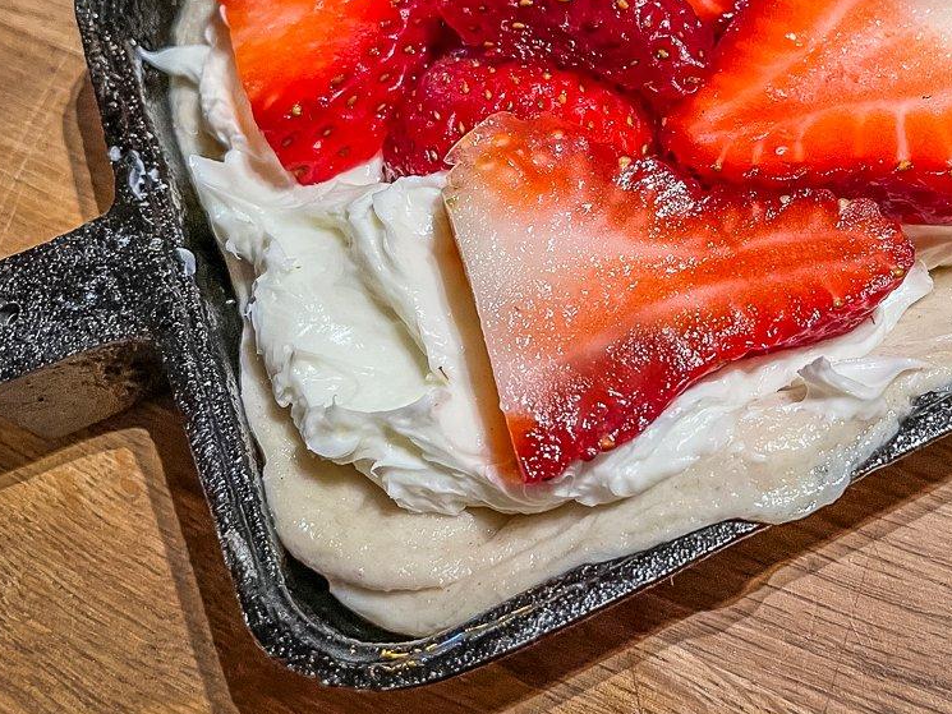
What's the z-distance of the whipped cream at (419, 322) from the camera (m)?
~0.180m
What is the true length of the sliced strawberry at (638, 279), not its size in pixels (m)?
~0.045m
I'd like the distance from the camera to the sliced strawberry at (638, 279). [m]
~0.181m
